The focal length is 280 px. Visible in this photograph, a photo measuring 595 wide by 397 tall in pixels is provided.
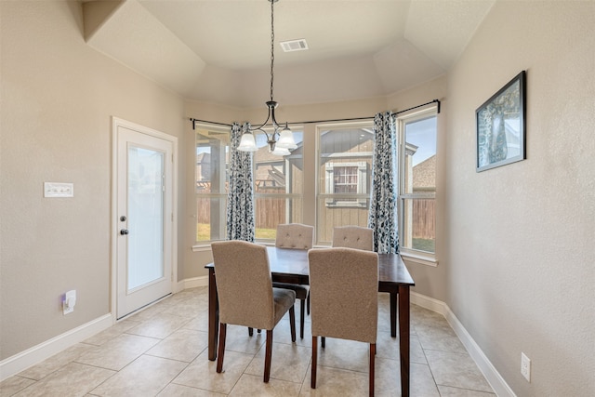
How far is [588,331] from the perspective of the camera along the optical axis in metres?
1.14

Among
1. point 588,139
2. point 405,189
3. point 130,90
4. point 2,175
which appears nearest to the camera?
point 588,139

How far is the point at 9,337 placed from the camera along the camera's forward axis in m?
2.01

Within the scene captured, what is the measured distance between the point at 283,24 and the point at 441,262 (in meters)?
3.08

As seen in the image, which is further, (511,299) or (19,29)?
(19,29)

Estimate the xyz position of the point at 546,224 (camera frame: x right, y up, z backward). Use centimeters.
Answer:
(126, -13, -141)

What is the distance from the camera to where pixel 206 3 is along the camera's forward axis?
8.17ft

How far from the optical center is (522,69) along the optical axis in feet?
5.38

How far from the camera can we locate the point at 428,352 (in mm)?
2359

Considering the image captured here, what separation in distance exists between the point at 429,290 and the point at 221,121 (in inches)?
143

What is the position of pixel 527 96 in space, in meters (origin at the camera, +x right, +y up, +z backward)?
(1.31, 0.58, -1.58)

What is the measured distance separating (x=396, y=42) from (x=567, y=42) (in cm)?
207

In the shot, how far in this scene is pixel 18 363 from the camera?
204 centimetres

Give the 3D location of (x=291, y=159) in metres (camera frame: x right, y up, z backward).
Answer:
(-0.09, 0.60, -4.30)

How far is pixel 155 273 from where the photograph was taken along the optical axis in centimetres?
350

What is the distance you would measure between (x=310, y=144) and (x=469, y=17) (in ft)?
7.57

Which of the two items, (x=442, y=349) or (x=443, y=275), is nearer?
(x=442, y=349)

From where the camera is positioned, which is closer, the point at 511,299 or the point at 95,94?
the point at 511,299

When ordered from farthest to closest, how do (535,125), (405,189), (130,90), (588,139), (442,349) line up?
(405,189) → (130,90) → (442,349) → (535,125) → (588,139)

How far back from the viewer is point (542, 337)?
1.43 m

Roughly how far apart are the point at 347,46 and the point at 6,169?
328 centimetres

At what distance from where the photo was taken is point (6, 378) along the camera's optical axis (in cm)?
196

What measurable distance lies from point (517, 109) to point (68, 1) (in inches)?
139
